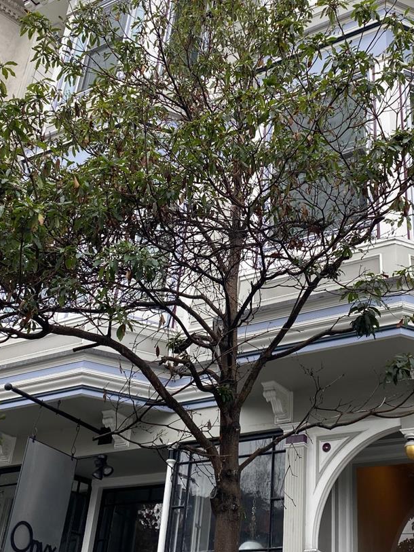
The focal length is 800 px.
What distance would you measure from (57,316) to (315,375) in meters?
4.43

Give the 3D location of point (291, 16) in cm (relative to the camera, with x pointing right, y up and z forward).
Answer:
(84, 259, 785)

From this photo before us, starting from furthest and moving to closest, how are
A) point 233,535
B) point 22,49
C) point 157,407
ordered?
point 22,49
point 157,407
point 233,535

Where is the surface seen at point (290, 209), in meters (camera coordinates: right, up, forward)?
(0.77, 0.61, 7.33)

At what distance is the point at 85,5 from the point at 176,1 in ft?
3.60

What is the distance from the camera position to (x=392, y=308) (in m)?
8.30

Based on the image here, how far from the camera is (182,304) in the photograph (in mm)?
7463

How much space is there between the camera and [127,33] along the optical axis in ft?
47.0

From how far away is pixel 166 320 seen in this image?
11.1m

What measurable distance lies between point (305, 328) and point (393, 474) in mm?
2423

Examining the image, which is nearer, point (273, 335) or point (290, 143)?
point (290, 143)

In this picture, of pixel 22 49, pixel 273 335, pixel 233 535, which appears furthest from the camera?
pixel 22 49

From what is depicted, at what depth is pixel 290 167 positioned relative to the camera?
7.70 m

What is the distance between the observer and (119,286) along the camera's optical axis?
687 centimetres

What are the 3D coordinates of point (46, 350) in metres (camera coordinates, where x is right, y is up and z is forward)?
(-2.31, -1.05, 11.66)

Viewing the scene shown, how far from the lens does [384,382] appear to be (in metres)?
7.00

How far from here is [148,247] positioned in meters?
7.05

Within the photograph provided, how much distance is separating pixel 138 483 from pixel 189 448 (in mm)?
4606

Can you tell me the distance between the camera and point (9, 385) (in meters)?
9.71

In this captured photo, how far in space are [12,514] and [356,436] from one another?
4.39 metres

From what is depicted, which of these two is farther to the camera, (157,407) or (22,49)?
(22,49)

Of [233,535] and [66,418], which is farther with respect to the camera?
[66,418]

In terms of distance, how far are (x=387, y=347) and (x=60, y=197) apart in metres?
3.87
